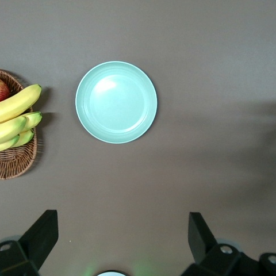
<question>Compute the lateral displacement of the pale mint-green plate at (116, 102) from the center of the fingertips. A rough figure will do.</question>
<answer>Left by 4 centimeters.</answer>
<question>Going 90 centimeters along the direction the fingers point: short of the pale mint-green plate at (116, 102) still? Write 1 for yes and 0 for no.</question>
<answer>0</answer>
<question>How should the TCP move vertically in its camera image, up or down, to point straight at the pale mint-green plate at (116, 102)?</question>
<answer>Up.</answer>
